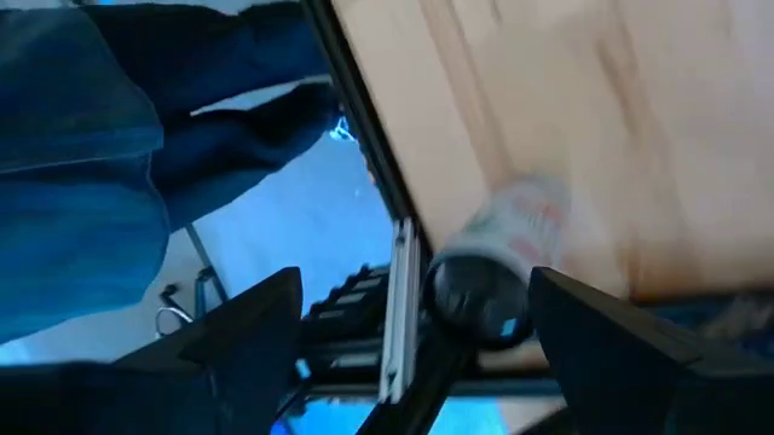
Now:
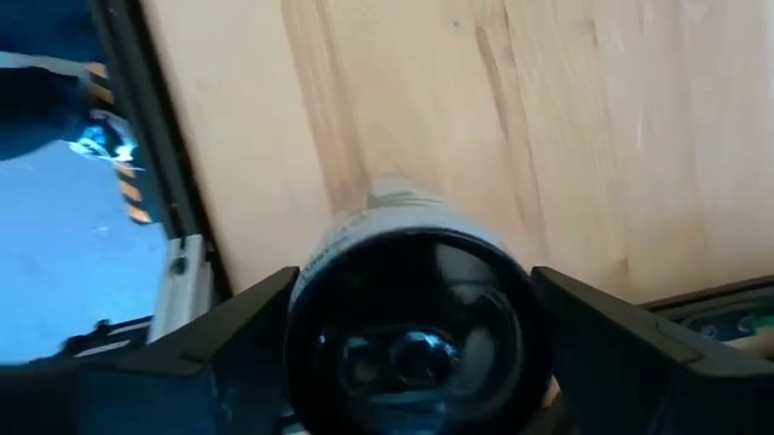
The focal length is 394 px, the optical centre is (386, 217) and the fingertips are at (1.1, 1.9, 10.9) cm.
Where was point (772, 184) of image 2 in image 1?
out of view
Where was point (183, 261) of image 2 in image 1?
[402, 236]
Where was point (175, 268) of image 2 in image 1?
[399, 240]
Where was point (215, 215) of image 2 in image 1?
[416, 201]
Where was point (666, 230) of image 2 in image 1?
out of view
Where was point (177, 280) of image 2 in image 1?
[400, 248]
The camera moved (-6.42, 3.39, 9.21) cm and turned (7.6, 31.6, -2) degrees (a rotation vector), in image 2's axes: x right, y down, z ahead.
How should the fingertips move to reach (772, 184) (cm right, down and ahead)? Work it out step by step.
Match in image 1: out of view, so can't triangulate
Estimated depth ≈ 23.1 cm
Right of the camera ≈ 22.9 cm
Down from the camera ≈ -2.0 cm
Offset = (right, down, depth) − fingertips = (22.9, -2.0, 23.1) − (1.1, 1.9, 10.9) = (21.8, -3.9, 12.2) cm
Between the fingers? no
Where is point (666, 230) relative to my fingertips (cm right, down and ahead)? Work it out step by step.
Match in image 1: out of view, so can't triangulate
Estimated depth ≈ 23.4 cm
Right of the camera ≈ 16.9 cm
Down from the camera ≈ 0.7 cm
Offset = (right, down, depth) − fingertips = (16.9, 0.7, 23.4) − (1.1, 1.9, 10.9) = (15.8, -1.2, 12.5) cm
Between the fingers? no
